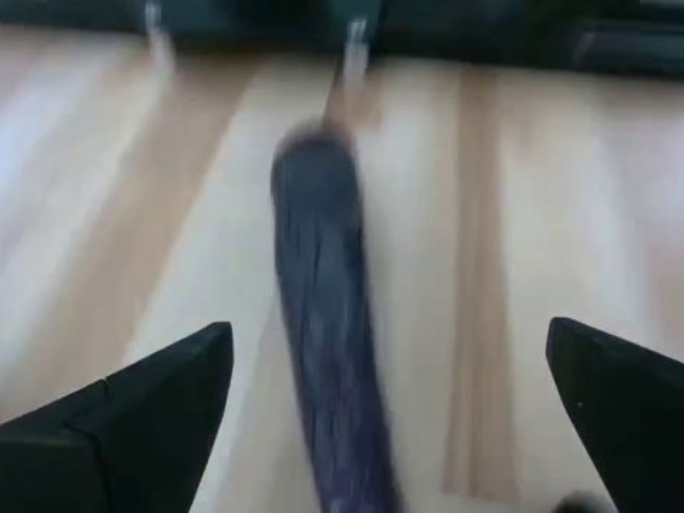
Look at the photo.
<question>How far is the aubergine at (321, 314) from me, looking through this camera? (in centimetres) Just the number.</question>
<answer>14.9</answer>
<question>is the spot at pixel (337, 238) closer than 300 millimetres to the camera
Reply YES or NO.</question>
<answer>YES</answer>
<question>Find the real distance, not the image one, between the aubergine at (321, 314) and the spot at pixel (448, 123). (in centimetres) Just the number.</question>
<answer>15.3</answer>
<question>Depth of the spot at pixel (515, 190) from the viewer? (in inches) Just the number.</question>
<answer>8.8</answer>
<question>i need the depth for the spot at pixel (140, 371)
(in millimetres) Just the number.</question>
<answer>78</answer>
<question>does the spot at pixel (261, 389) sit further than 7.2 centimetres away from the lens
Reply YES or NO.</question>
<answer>YES</answer>
